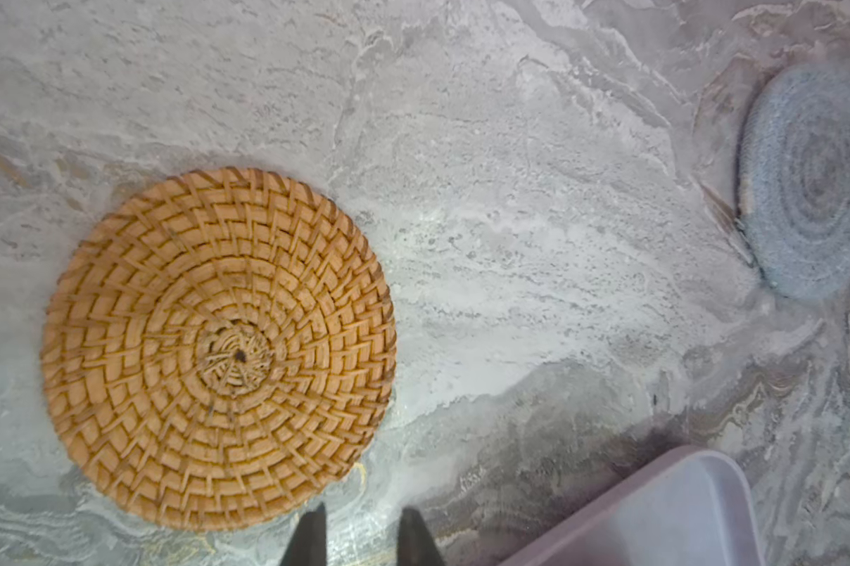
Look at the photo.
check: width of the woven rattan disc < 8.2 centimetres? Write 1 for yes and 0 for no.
0
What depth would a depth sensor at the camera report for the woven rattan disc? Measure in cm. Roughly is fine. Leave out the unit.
15
